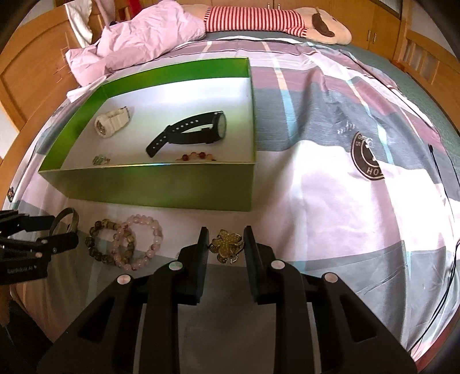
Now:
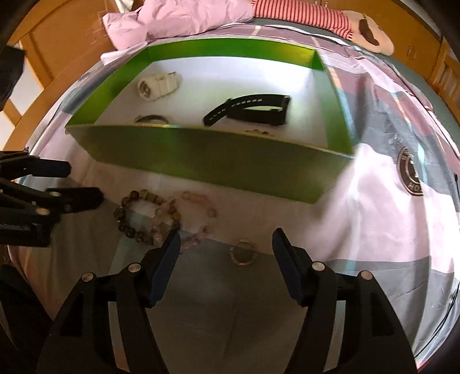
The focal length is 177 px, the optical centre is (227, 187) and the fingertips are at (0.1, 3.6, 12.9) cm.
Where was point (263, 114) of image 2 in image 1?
[198, 135]
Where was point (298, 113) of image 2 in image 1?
[234, 125]
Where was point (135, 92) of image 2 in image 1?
[94, 130]
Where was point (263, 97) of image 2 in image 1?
[199, 117]
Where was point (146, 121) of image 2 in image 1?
[100, 162]
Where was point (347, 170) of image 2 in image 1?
[285, 171]
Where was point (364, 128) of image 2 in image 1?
[305, 124]
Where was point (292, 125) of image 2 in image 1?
[227, 139]
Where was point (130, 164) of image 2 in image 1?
[94, 198]
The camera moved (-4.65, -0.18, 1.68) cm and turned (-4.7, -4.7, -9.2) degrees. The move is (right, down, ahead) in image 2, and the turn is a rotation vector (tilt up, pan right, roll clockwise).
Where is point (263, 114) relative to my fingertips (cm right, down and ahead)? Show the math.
Match in image 1: (198, 135)
Lens distortion: too large to triangulate
Depth: about 17.7 cm
Right of the camera: about 3.9 cm
Down from the camera: about -7.8 cm
Offset = (right, down, depth) - fingertips = (3.9, -7.8, 17.7) - (0.1, 3.6, 12.9) = (3.8, -11.4, 4.8) cm
Between the fingers? no
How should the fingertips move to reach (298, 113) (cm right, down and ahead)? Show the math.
Match in image 1: (234, 125)
Lens distortion: too large to triangulate
Depth: about 20.1 cm
Right of the camera: about 9.2 cm
Down from the camera: about -9.5 cm
Offset = (right, down, depth) - fingertips = (9.2, -9.5, 20.1) - (0.1, 3.6, 12.9) = (9.1, -13.1, 7.2) cm
Between the fingers? no
